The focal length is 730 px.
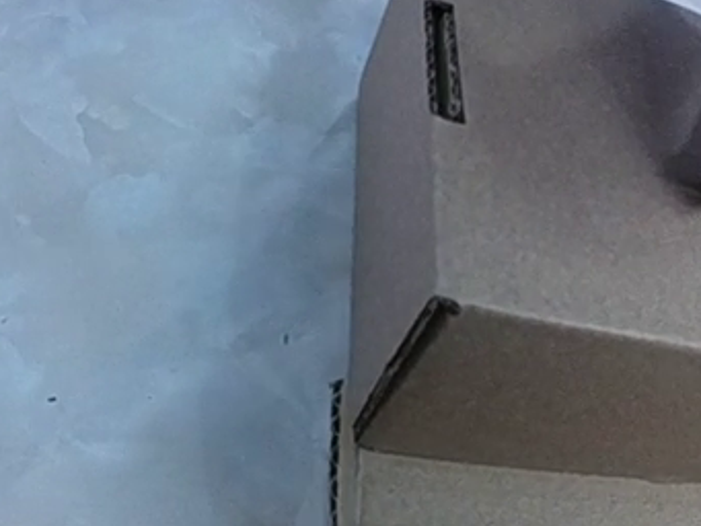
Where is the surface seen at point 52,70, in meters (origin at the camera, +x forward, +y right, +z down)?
(0.159, -0.071, -0.046)

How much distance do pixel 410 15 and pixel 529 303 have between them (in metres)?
0.07

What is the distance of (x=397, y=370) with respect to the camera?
102 millimetres

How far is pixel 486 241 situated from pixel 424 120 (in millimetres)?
24

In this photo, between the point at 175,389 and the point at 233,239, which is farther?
the point at 233,239

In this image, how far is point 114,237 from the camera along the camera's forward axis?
0.14 metres

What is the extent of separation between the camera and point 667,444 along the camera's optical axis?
119 mm

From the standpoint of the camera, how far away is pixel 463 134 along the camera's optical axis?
10.3 cm

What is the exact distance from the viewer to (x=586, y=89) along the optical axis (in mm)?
117

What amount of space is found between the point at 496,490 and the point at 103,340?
3.00 inches

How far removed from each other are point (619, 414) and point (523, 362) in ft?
0.08

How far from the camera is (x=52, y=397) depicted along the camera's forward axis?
11.7 centimetres

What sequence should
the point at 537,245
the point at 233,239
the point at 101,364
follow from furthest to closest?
the point at 233,239, the point at 101,364, the point at 537,245

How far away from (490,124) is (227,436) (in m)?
0.07

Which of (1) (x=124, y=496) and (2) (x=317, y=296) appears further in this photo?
(2) (x=317, y=296)

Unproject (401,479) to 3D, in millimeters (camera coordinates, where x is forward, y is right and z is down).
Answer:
(123, 9, 38)

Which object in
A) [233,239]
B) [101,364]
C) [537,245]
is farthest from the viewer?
[233,239]

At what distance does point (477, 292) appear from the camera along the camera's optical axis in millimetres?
89

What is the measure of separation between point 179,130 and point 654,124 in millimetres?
99

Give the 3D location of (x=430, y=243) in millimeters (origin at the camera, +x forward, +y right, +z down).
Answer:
(93, 10, -3)

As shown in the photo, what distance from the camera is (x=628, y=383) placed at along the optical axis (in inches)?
3.99

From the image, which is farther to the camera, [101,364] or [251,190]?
[251,190]

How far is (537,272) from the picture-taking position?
3.66 inches
